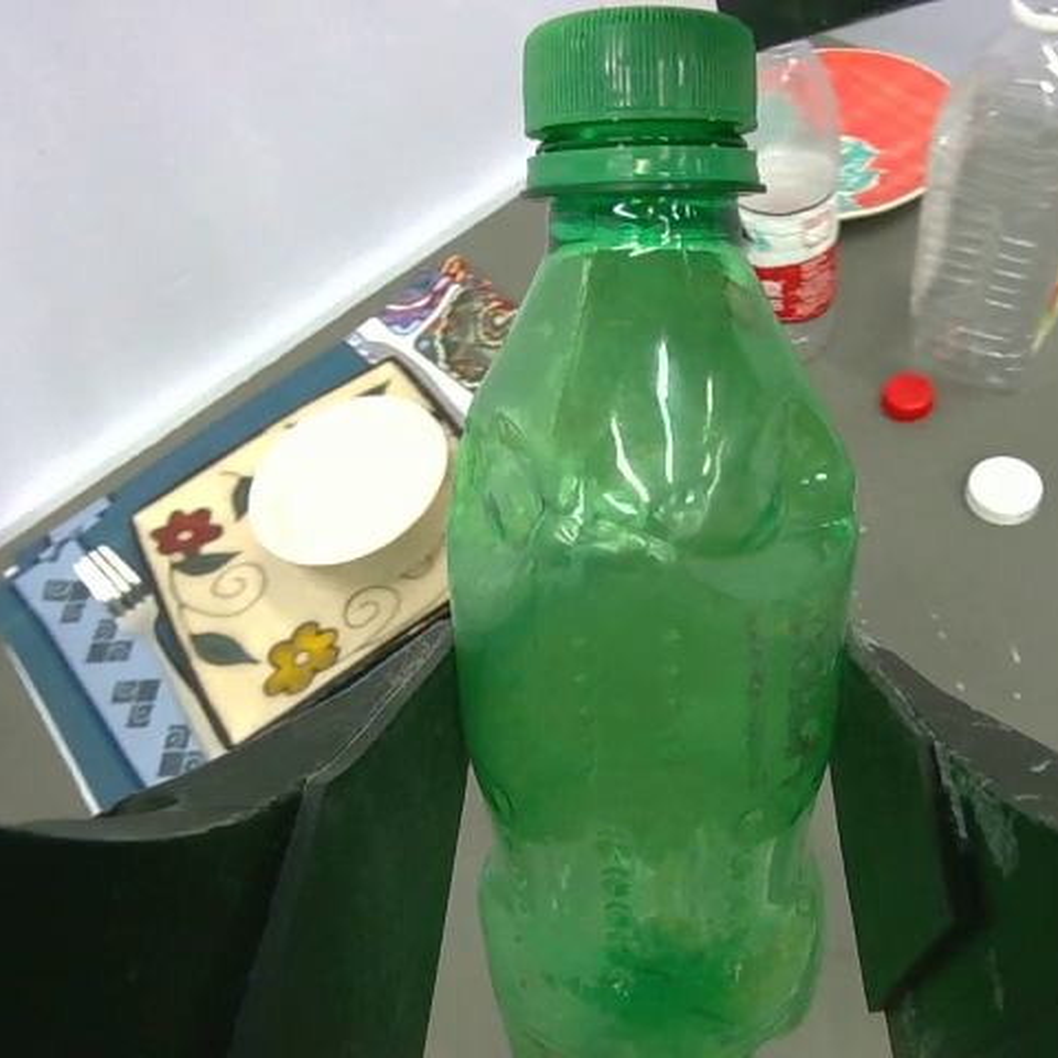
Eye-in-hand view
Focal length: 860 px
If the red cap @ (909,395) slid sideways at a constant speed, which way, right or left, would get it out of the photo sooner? Right
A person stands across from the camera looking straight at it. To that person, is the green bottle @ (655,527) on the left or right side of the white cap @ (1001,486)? Right
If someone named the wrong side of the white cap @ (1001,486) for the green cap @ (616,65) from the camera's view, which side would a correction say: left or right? Left
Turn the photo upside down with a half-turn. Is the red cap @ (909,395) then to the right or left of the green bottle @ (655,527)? Left
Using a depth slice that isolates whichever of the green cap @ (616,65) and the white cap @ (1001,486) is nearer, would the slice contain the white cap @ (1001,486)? No
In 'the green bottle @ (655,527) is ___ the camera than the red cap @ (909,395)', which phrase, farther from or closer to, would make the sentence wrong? Farther from
